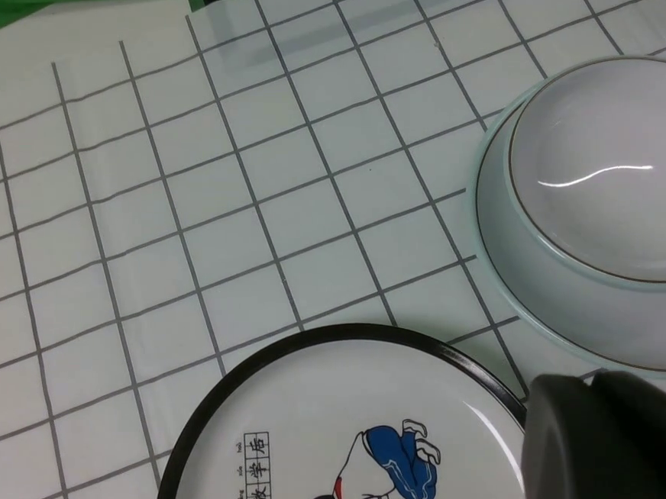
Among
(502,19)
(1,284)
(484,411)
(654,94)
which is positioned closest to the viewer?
(484,411)

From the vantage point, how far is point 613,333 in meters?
0.349

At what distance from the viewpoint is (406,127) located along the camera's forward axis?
41.8cm

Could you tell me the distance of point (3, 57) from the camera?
468mm

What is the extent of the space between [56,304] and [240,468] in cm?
14.7

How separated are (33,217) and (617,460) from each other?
395 millimetres

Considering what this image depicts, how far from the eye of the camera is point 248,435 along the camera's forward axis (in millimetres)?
346

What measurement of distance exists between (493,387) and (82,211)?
0.259 meters

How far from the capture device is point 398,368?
13.74 inches

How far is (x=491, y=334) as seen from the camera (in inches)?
14.34

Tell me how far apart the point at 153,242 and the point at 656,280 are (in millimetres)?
271

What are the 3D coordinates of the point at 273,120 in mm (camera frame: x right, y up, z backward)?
(-37, 80, -429)

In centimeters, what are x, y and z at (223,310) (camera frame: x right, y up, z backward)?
(-6.1, -3.4, -38.3)

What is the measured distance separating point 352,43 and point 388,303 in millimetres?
178

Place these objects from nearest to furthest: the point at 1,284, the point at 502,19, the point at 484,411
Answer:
the point at 484,411 < the point at 1,284 < the point at 502,19

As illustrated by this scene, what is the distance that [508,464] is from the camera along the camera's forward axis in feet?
1.082

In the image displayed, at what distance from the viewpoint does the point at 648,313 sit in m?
0.353

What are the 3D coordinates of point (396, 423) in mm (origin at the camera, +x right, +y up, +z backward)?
(32, -87, -344)

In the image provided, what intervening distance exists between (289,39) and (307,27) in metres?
0.014

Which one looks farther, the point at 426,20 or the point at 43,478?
the point at 426,20

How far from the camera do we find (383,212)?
1.303 ft

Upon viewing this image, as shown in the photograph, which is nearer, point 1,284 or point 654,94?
point 654,94

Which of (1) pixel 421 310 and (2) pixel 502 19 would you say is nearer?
(1) pixel 421 310
